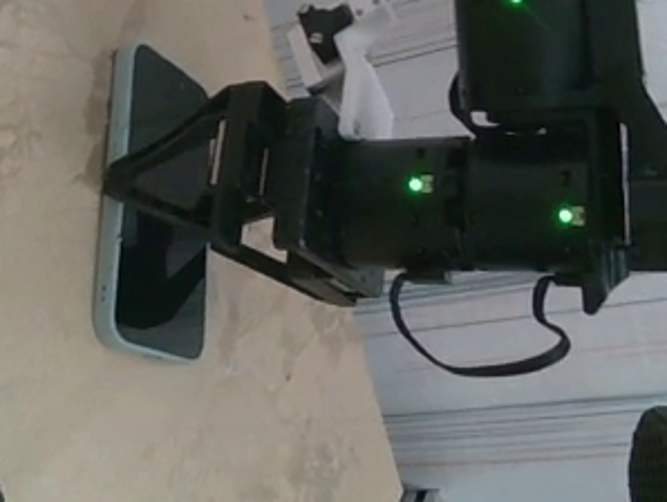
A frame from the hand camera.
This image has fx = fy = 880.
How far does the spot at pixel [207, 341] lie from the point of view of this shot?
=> Approx. 45.8 cm.
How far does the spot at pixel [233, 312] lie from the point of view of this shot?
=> Approx. 48.6 cm.
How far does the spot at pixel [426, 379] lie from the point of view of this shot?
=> Approx. 72.5 cm.
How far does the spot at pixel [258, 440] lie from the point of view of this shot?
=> Approx. 49.4 cm.
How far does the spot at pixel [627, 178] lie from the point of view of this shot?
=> Approx. 31.9 cm.
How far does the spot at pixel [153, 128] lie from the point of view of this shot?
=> Approx. 42.3 cm.
